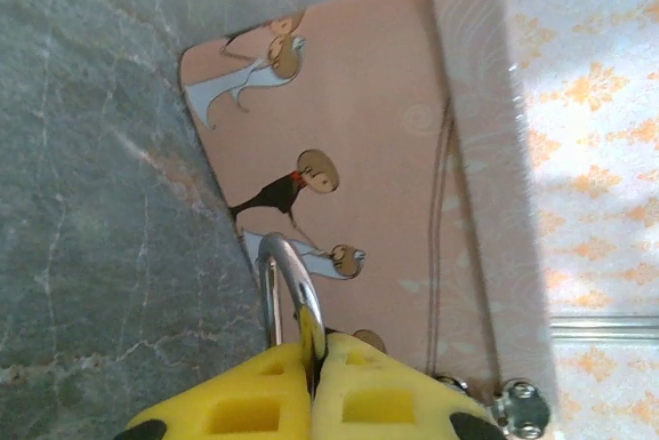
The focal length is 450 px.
<question>Let's figure out how wide the metal hasp at (521, 410) is. Answer in cm.</question>
<answer>1.5</answer>
<question>i need the depth for the metal hasp at (521, 410)
Answer in cm.</question>
<answer>12.4</answer>
